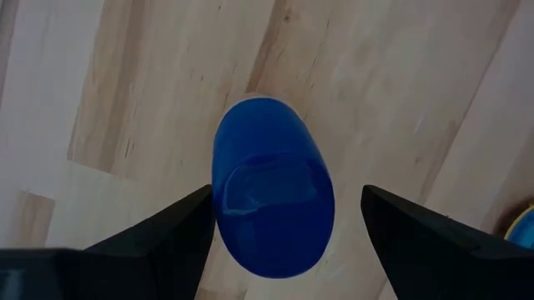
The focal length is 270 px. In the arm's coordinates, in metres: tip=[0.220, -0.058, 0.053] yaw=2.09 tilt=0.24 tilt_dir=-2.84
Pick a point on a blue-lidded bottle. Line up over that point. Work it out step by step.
Blue-lidded bottle: at (273, 192)
Where the gripper would land: (293, 199)
Error right in the picture: about -0.010 m
Error up in the picture: about 0.009 m
Picture right, in the arm's axes = (cos(yaw), sin(yaw)) = (cos(2.09), sin(2.09)) = (-0.496, 0.868)
Picture up, in the arm's axes = (-sin(yaw), cos(yaw)) = (-0.868, -0.496)
Move = error right * picture right + error up * picture up = -0.010 * (-0.496, 0.868) + 0.009 * (-0.868, -0.496) = (-0.003, -0.013) m
Goal = tip + move = (0.220, -0.058) + (-0.003, -0.013) = (0.217, -0.071) m
Distance to move = sqrt((-0.003)^2 + (-0.013)^2) = 0.013 m
Lined up already (within 0.02 m)? 0.013 < 0.02, so yes
